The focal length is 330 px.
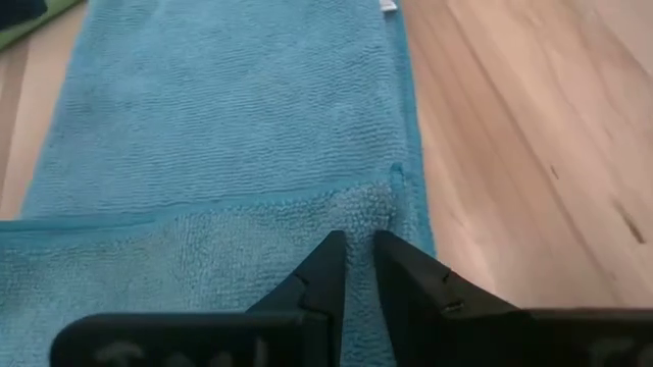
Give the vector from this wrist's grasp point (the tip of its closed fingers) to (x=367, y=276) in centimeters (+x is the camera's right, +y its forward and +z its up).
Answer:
(0.4, 0.7, -1.4)

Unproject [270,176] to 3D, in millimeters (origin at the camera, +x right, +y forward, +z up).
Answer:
(-24, 143, 3)

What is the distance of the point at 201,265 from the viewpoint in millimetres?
133

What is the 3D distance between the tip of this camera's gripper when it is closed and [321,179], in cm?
3.6

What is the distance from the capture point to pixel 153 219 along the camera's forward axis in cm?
14.7

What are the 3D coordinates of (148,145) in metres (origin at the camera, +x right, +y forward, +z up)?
(-0.089, 0.165, 0.020)

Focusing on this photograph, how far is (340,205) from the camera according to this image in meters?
0.127

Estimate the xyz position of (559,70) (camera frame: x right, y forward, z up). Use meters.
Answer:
(0.100, 0.141, 0.049)

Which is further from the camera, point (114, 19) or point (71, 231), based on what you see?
point (114, 19)

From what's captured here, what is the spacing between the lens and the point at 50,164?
0.170 meters

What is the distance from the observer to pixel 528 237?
119mm

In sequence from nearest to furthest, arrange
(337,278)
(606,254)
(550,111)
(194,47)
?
(337,278) < (606,254) < (550,111) < (194,47)

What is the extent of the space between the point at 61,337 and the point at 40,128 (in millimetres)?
216

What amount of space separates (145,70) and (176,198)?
0.279 feet

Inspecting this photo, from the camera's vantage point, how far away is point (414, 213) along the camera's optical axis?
124 millimetres

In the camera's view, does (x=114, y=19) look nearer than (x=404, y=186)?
No

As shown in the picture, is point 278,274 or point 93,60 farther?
point 93,60

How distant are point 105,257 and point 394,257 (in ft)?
0.423

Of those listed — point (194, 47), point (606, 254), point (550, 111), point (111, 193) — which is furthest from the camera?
point (194, 47)

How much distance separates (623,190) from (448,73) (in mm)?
81

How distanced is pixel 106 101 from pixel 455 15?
18.9 centimetres

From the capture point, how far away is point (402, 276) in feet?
0.256

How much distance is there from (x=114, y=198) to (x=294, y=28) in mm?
123

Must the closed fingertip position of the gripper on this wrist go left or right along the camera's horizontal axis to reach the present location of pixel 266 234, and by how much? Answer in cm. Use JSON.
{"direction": "left", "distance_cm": 3.5}

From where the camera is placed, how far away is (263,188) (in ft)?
0.465

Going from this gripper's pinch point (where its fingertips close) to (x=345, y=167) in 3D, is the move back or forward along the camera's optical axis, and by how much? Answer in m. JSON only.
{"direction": "forward", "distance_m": 0.027}

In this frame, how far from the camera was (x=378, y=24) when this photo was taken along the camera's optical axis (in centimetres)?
16.1
